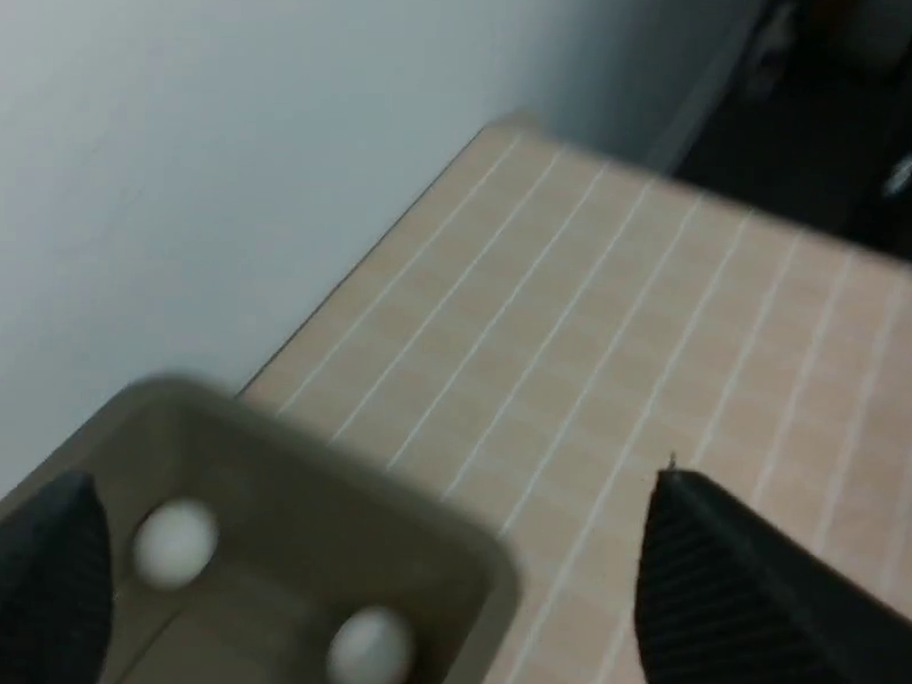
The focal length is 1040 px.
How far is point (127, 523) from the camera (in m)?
0.549
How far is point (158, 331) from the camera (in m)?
0.555
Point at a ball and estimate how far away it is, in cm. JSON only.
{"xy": [176, 538], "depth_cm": 54.2}
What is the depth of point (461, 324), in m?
0.733
